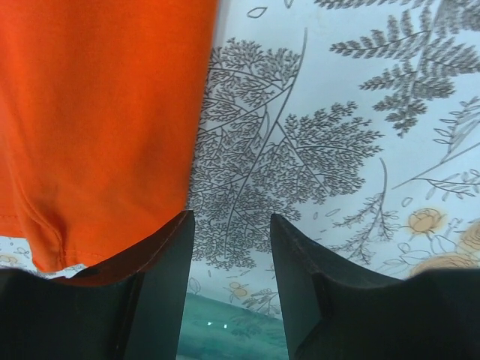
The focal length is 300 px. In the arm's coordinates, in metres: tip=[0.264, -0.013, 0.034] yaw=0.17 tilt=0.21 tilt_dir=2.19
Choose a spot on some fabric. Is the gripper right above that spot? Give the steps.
Fabric: at (102, 78)
Going straight down, the gripper lands at: (235, 192)
Gap right in the image ≈ -0.055 m
Gap up in the image ≈ 0.064 m
Image right, in the arm's axes = (cos(yaw), sin(yaw)) = (cos(0.17), sin(0.17)) = (0.986, 0.169)
Image up, in the arm's axes = (-sin(yaw), cos(yaw)) = (-0.169, 0.986)
Move = gap right × image right + gap up × image up = -0.055 × (0.986, 0.169) + 0.064 × (-0.169, 0.986) = (-0.065, 0.054) m
New position = tip + move = (0.264, -0.013) + (-0.065, 0.054) = (0.199, 0.041) m
Distance to move = √((-0.065)² + 0.054²) = 0.085 m
Lined up (within 0.02 m)? 0.085 ≥ 0.02, so no
